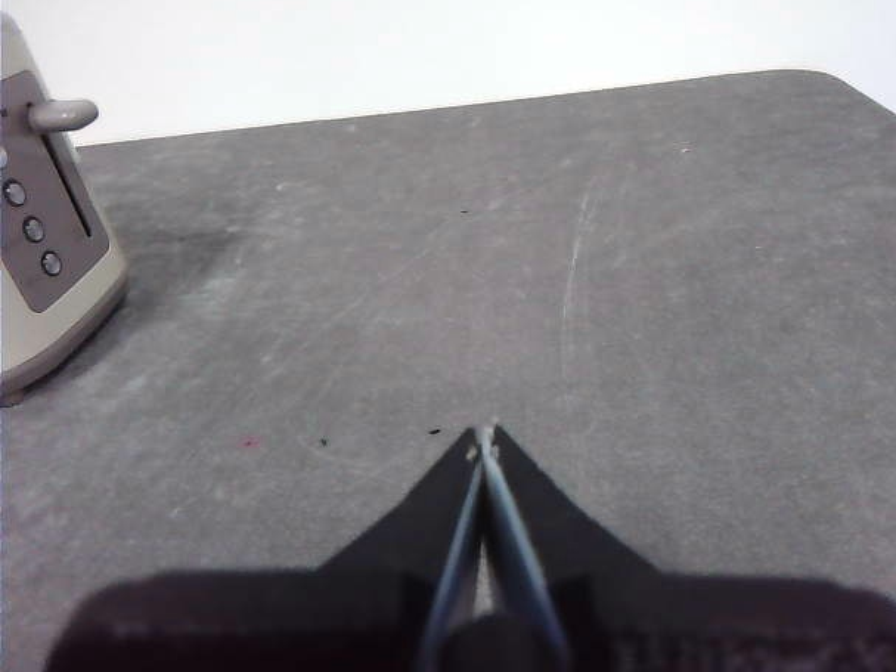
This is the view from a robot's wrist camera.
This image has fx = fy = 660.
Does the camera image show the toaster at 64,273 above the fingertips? Yes.
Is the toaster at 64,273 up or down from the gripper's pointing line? It's down in the gripper's frame.
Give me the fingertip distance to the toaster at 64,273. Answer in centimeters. Looks like 34.5 cm.
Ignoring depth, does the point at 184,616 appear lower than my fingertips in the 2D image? Yes.
